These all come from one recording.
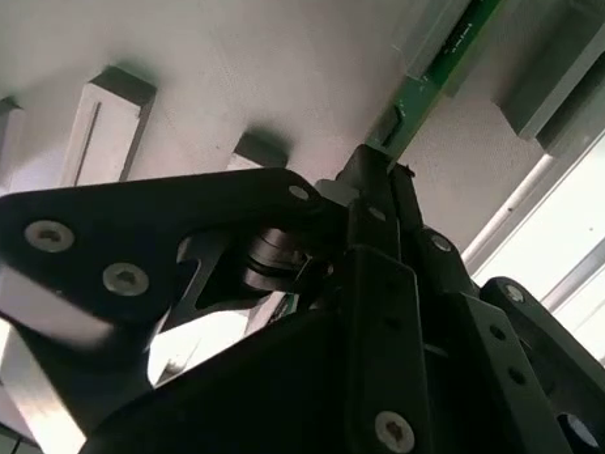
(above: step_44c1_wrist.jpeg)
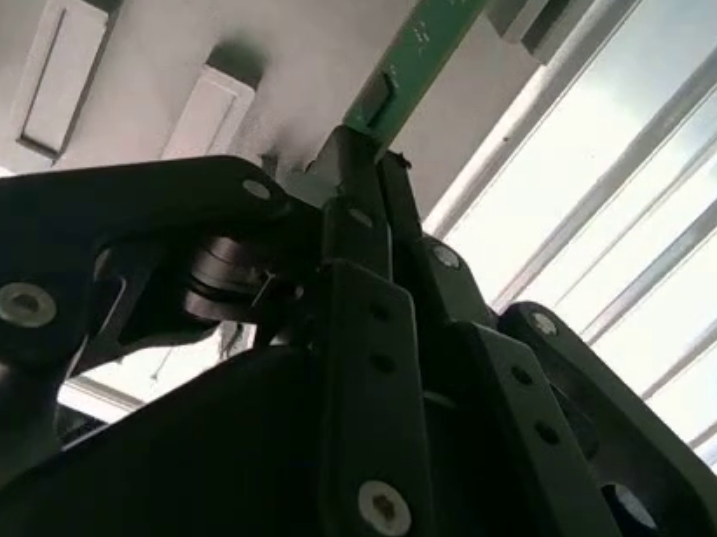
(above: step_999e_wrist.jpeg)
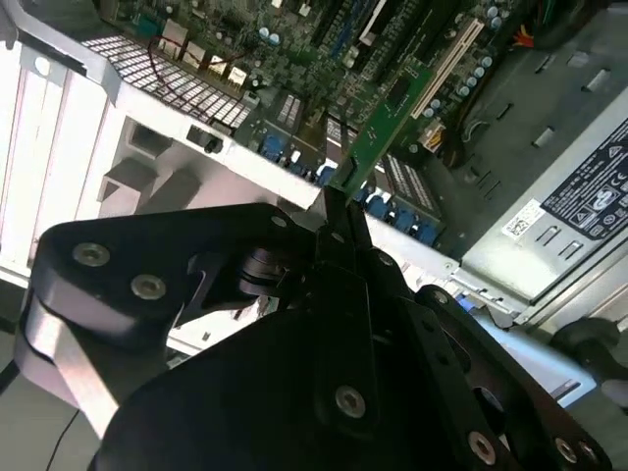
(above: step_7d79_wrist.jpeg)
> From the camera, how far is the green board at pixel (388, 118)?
The camera is 6.5 in from the green board at pixel (388, 118).
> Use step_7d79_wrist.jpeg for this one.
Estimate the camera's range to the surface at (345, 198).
Close to 6.5 in.
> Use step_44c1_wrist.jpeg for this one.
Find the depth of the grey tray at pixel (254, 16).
Approximately 5.8 in.
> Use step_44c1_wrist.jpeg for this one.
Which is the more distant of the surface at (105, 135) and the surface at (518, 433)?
I think the surface at (105, 135).
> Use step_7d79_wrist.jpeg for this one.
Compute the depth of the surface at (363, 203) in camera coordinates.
Its depth is about 10.5 in.
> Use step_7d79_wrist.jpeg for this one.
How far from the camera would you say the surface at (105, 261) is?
Depth: 2.9 in.
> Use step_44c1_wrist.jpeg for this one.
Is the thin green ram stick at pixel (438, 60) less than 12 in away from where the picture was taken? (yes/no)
yes
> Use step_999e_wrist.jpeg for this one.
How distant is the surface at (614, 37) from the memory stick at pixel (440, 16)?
About 3.1 in apart.
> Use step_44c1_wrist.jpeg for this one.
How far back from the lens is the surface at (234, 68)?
It's 6.2 in away.
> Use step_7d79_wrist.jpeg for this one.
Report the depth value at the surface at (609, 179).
Maybe 8.6 in.
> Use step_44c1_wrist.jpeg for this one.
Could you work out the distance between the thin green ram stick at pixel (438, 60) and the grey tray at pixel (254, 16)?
Roughly 2.2 in.
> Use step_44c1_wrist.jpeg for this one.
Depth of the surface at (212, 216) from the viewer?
About 3.9 in from the camera.
